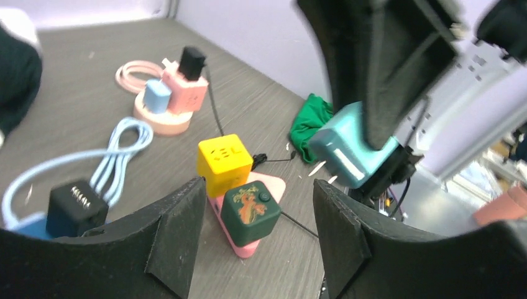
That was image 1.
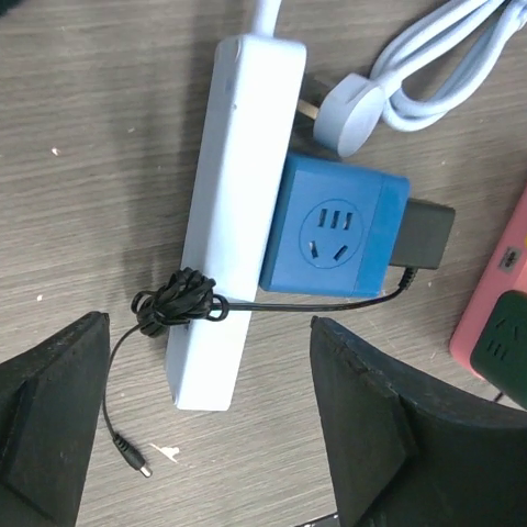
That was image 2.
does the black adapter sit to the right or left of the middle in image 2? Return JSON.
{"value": "right"}
